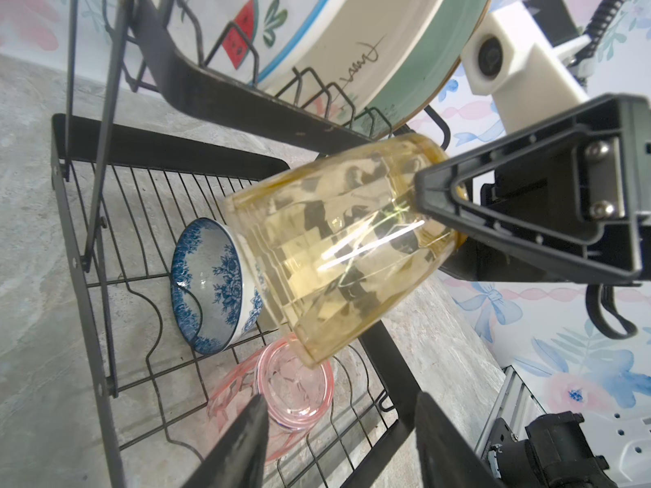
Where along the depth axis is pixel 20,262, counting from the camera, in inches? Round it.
10 in.
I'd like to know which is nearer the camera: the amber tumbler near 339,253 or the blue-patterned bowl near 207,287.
The amber tumbler.
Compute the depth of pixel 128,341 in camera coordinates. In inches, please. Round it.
10 in.
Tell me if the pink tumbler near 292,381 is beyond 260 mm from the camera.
No.
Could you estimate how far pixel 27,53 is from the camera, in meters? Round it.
0.40 m.
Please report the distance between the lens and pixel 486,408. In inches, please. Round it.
19 in.
